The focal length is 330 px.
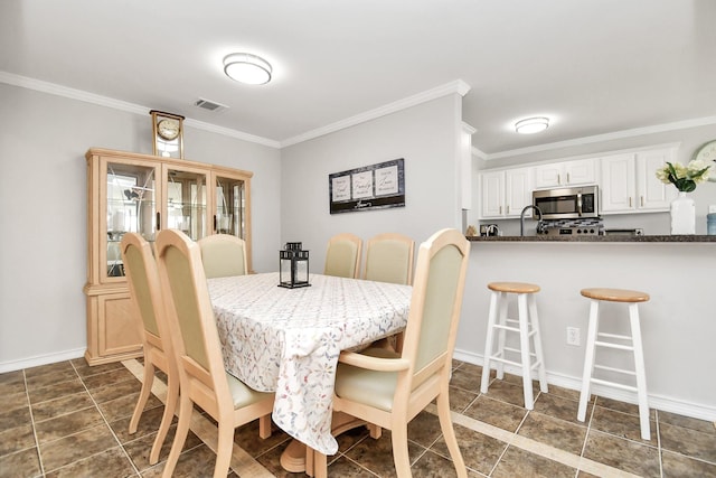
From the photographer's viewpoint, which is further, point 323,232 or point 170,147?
point 323,232

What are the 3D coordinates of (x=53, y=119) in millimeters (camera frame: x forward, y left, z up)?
(2812, 2591, 1017)

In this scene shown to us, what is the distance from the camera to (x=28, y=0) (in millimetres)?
1792

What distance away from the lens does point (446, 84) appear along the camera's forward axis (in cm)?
275

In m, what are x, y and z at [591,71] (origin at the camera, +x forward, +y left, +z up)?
(2.60, -1.83, 1.32)

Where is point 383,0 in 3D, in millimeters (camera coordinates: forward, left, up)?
(1822, -139, 1312)

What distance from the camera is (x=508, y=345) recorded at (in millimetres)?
2680

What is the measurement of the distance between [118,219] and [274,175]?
1917mm

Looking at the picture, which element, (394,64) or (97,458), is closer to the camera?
(97,458)

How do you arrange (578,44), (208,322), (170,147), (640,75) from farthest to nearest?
(170,147)
(640,75)
(578,44)
(208,322)

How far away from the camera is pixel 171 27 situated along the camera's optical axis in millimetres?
2029

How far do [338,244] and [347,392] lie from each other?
1648 mm

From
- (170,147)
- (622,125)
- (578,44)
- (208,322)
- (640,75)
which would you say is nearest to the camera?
(208,322)

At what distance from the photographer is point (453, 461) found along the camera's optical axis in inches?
56.1

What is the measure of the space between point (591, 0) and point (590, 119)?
7.42 feet

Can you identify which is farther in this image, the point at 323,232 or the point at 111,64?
the point at 323,232

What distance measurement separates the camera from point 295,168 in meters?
4.24

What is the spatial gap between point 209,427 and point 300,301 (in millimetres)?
966

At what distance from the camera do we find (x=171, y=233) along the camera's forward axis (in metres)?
1.17

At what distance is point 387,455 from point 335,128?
3131 millimetres

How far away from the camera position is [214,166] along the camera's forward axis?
11.2ft

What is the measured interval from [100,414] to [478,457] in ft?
7.05

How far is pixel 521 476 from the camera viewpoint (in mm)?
1473
